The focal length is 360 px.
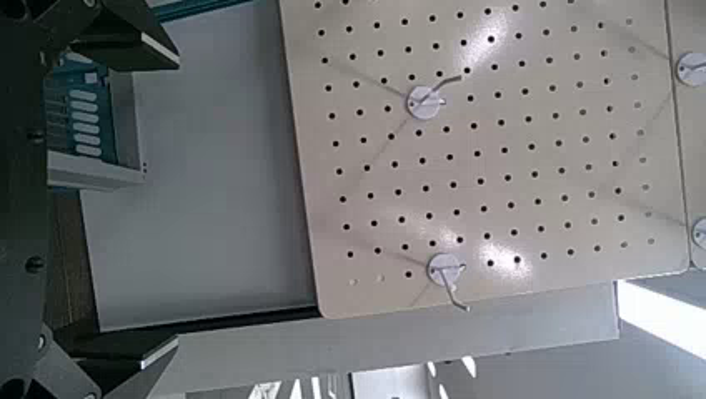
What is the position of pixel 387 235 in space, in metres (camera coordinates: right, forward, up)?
(0.034, 0.378, -0.035)

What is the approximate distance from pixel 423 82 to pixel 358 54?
7.3 cm

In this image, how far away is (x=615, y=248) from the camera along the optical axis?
1.246 feet

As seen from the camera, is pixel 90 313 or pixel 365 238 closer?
pixel 365 238

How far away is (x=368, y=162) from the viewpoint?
1.234 feet

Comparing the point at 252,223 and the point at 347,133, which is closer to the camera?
the point at 347,133

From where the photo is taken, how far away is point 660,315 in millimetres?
433

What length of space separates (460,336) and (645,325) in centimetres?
23.5

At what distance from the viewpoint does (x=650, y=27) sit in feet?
1.218

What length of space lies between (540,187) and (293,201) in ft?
0.872

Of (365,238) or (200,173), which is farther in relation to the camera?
(200,173)

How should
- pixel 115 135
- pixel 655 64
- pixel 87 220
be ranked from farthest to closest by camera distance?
pixel 87 220 > pixel 655 64 > pixel 115 135

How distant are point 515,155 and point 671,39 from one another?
20.2cm

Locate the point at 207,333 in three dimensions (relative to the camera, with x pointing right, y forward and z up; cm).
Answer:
(-16.5, 40.2, -14.8)

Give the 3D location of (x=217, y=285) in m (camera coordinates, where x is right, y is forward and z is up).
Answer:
(-0.157, 0.411, -0.096)

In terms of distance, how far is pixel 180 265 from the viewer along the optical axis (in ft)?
1.346

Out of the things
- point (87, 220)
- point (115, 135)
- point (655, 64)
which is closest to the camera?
point (115, 135)

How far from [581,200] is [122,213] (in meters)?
0.506

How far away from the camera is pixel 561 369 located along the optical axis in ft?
1.604

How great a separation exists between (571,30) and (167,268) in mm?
511

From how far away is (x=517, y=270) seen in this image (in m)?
0.380

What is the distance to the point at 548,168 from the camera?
14.82 inches

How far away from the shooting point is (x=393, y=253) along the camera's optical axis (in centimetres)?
37.9
